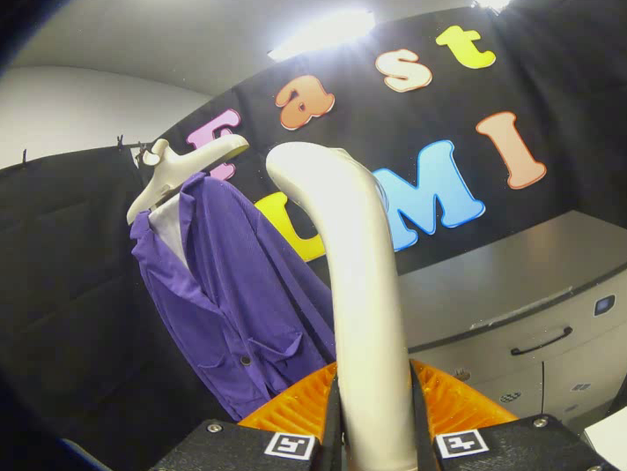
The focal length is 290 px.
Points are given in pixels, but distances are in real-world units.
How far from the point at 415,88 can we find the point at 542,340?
97.3cm

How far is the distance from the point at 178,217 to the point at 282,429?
0.540 m

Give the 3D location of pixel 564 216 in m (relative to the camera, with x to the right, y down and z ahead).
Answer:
(0.592, -0.056, 0.497)

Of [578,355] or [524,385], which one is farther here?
[524,385]

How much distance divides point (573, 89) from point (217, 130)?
4.623 ft

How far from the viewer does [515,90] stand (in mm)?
720

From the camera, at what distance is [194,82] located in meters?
2.593

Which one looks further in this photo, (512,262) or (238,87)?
(238,87)

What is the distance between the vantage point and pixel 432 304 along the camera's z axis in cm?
46.6

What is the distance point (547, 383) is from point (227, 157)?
76.2 cm

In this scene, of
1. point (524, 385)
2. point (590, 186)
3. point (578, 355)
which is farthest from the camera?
point (590, 186)

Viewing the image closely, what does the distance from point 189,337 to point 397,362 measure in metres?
0.563

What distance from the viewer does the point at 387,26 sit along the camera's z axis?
86.4 centimetres

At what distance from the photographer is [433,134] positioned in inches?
33.60

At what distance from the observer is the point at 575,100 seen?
22.91 inches

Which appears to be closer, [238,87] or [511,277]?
[511,277]

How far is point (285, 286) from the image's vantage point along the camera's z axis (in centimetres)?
50.4

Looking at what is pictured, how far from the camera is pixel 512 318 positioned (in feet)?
1.029

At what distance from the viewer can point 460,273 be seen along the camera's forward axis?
0.526 m

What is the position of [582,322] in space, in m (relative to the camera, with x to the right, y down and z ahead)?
(0.389, 0.153, 0.270)

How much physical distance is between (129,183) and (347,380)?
1426 mm

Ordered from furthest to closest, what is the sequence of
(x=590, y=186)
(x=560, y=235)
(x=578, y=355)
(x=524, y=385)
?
1. (x=590, y=186)
2. (x=560, y=235)
3. (x=524, y=385)
4. (x=578, y=355)

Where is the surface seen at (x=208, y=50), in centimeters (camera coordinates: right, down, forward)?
(-113.1, -196.6, 206.9)
